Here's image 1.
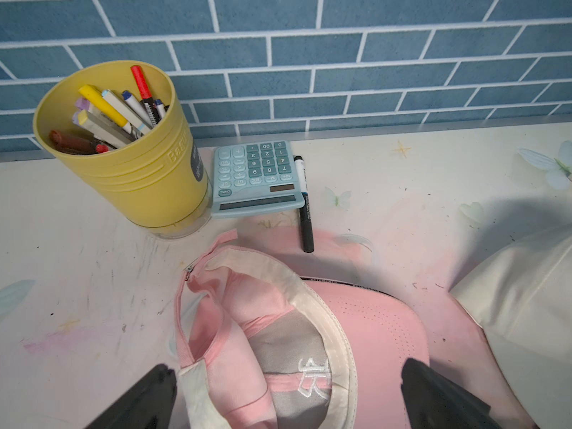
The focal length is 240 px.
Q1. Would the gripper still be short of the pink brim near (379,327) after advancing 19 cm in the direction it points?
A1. No

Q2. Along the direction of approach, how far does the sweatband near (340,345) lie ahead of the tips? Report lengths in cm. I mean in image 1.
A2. About 8.3 cm

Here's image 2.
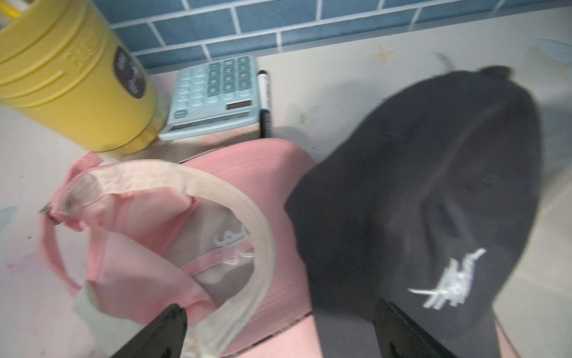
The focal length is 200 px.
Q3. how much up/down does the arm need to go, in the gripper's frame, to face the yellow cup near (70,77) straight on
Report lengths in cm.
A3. Up: 9.3 cm

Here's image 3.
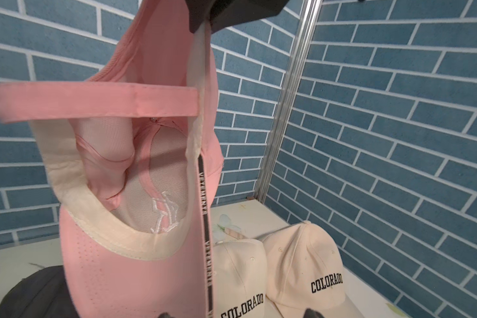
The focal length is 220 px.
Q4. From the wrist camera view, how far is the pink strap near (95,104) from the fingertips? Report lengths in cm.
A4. About 11.2 cm

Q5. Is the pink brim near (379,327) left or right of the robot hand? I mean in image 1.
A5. Right

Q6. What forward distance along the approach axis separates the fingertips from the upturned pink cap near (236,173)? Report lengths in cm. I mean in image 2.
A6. About 14.1 cm

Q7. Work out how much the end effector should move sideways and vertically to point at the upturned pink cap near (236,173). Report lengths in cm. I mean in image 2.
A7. Left: 4.8 cm, then up: 0.5 cm

